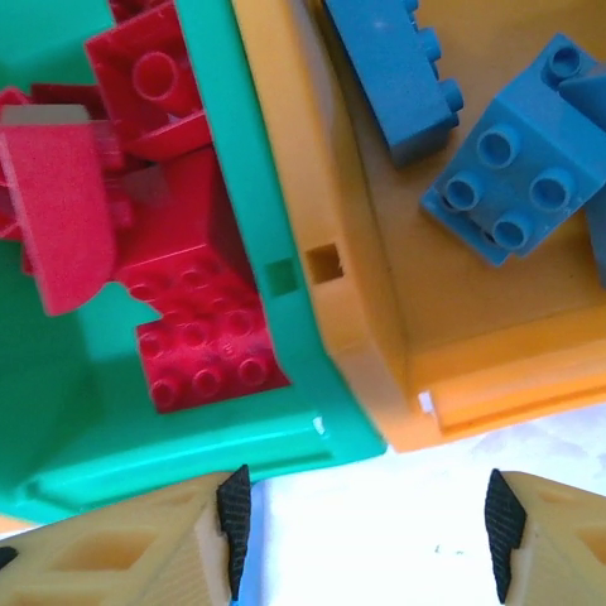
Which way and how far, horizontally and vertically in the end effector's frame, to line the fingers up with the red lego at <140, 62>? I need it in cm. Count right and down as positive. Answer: [-6.1, -7.4]
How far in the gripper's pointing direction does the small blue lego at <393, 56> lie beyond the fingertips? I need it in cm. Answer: 7.5
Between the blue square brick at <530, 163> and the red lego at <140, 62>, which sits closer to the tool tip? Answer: blue square brick
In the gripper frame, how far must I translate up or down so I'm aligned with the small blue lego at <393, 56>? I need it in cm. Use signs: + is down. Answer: -7.6
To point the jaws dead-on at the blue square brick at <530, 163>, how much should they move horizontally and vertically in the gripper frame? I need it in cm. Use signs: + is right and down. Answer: [+3.9, -5.3]
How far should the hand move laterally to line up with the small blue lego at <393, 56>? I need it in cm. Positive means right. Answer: +0.7
